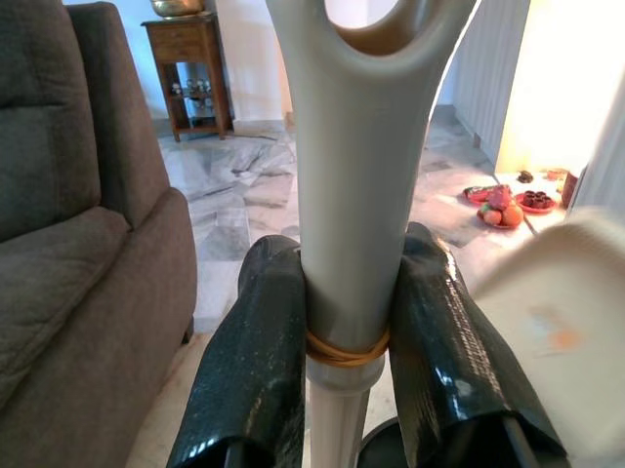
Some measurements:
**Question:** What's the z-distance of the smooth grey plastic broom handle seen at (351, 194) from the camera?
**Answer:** 66 mm.

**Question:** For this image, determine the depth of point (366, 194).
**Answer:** 66 mm.

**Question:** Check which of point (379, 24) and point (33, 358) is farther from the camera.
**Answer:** Point (33, 358).

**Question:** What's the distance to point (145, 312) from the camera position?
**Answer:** 766 mm.

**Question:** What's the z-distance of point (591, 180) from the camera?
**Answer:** 1153 mm.

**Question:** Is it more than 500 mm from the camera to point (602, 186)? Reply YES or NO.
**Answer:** YES.

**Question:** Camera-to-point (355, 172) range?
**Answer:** 64 mm.

